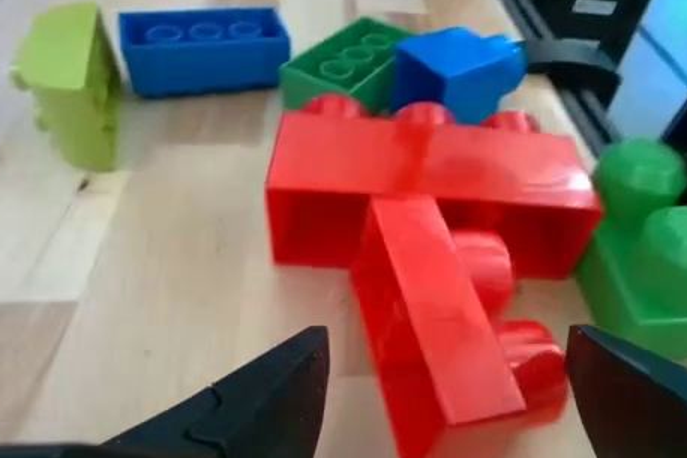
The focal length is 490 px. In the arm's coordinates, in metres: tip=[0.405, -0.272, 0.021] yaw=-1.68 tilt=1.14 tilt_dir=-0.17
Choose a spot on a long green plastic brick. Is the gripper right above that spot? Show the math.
Long green plastic brick: at (663, 262)
Where the gripper would land: (456, 349)
Gap right in the picture ≈ 0.056 m
Gap up in the picture ≈ 0.027 m
Picture right, in the arm's axes = (cos(yaw), sin(yaw)) = (cos(-1.68), sin(-1.68)) = (-0.109, -0.994)
Picture up, in the arm's axes = (-sin(yaw), cos(yaw)) = (0.994, -0.109)
Move = gap right × picture right + gap up × picture up = 0.056 × (-0.109, -0.994) + 0.027 × (0.994, -0.109) = (0.021, -0.059) m
Goal = tip + move = (0.405, -0.272) + (0.021, -0.059) = (0.426, -0.331) m
Length of the move = √(0.021² + (-0.059)²) = 0.063 m
Lined up (within 0.02 m)? 0.063 ≥ 0.02, so no
